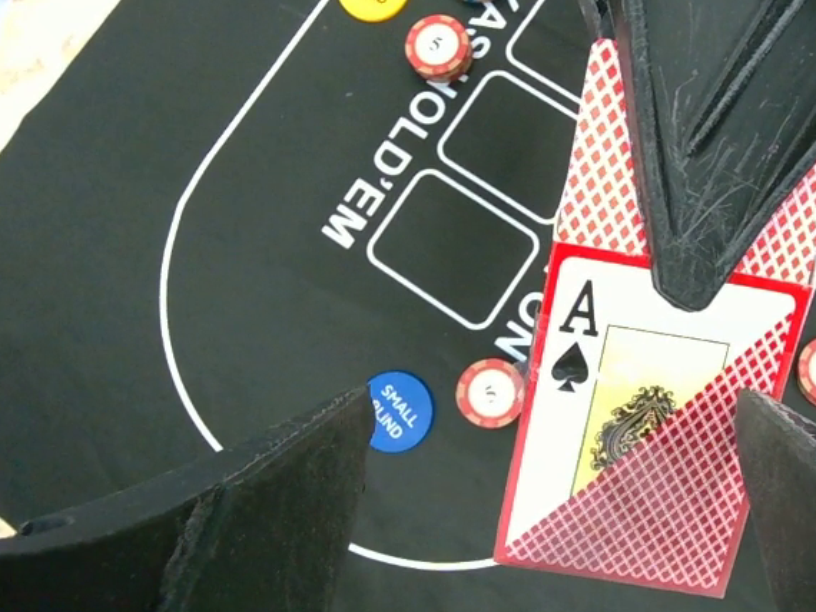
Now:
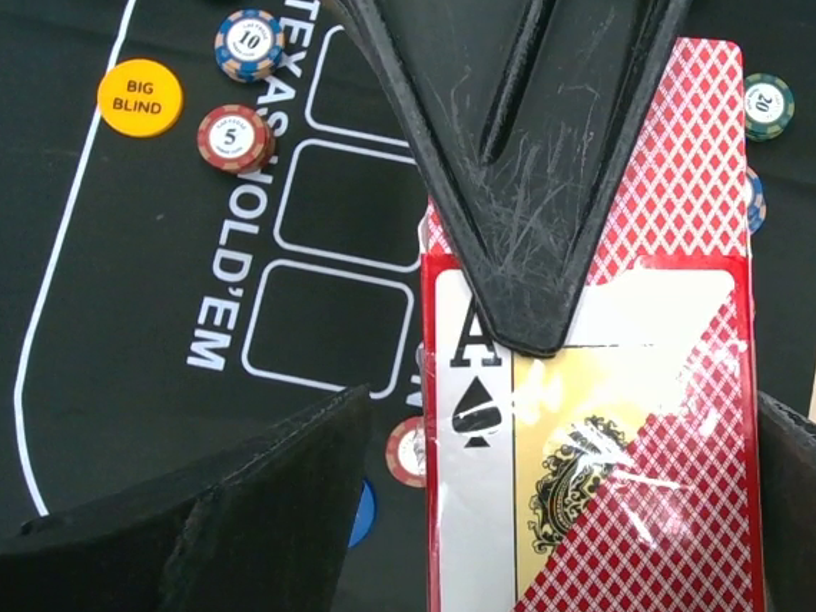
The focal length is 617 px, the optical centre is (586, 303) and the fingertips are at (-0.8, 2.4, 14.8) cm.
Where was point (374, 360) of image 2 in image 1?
[480, 290]
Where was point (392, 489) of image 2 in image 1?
[451, 416]
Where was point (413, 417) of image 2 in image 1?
[497, 359]
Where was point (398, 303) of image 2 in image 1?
[523, 248]
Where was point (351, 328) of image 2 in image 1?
[471, 254]
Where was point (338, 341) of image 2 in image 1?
[455, 261]
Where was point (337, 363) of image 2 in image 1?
[446, 280]
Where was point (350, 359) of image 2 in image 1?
[459, 281]
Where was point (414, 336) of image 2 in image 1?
[526, 285]
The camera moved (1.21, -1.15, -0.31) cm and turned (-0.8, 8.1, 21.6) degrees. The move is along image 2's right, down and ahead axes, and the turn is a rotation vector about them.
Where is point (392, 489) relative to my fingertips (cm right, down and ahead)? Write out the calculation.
Match in image 1: (451, 416)
Lens distortion: small
Corrected for the turn = (451, 416) rotated by (0.8, -8.1, -21.6) degrees = (411, 471)
Shift in x = 411 - 392 = 19 px
Pixels from centre = 411 - 586 = -175 px
Depth = (focal length * move right - pixels from centre * move ahead) / shift = (617 * 1.21 - (-175) * (-0.31)) / 19 = (746.57 - 54.25) / 19 = 692.32 / 19 = 36.4 cm
Right of the camera = (x - centre x) * depth / focal length = (392 - 586) * 36.4 / 617 = -11.4 cm
Down from the camera = (y - centre y) * depth / focal length = (489 - 303) * 36.4 / 617 = 11.0 cm
From the fingertips = (right, down, depth) - fingertips = (-11.4, 11.0, 36.4) - (-0.8, 2.4, 14.8) = (-10.6, 8.6, 21.6) cm
Between the fingers? no
